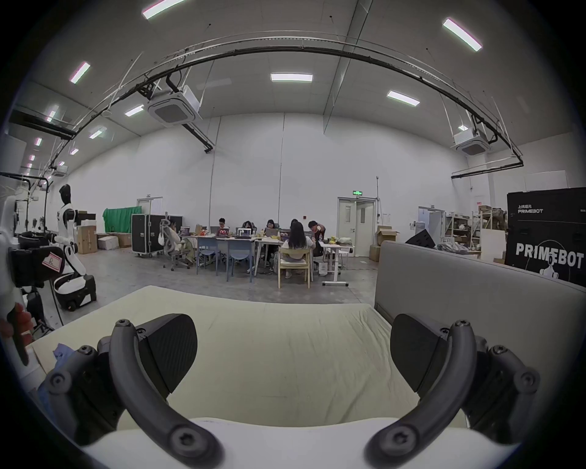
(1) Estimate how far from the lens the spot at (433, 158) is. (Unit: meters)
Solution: 5.97 meters.
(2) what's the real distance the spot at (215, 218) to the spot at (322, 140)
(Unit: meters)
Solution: 4.94 meters.
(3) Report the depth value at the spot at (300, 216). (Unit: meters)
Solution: 6.05 meters.
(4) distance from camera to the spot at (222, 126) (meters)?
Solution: 5.79 meters.
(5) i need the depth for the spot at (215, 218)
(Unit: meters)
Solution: 5.99 meters.
